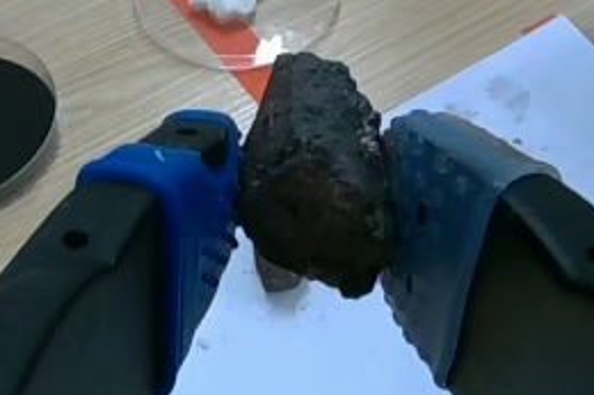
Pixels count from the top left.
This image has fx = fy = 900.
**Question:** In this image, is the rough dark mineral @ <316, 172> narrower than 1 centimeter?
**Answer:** no

